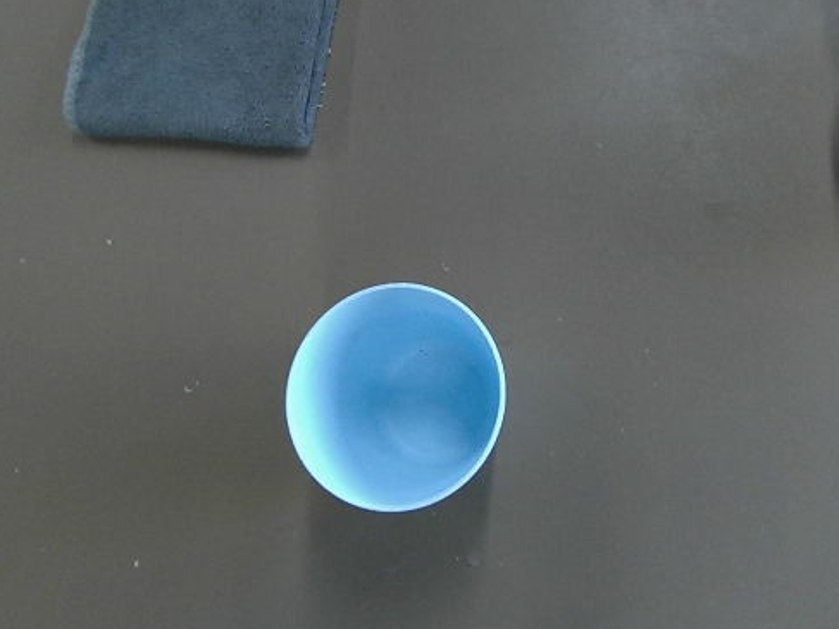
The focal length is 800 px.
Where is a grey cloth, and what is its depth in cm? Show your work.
Pixel: (209, 23)
Edges: (88, 13), (330, 33)
Apparent size = √((330 - 88)² + (33 - 13)²) = 243 px
Physical size ≈ 12.5 cm
Distance from the camera = focal length × physical size / apparent size = 800 × 12.5 / 243 = 41.2 cm
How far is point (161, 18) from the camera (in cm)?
39.8
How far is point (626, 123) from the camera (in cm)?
37.5
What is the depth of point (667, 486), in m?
0.337
